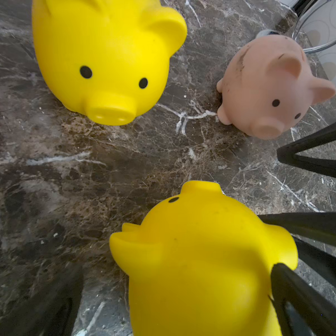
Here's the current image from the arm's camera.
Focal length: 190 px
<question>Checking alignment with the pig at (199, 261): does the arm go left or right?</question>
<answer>Right, as far as I can tell.</answer>
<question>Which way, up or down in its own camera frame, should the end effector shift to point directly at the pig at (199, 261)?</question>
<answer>Up, as the camera sees it.</answer>
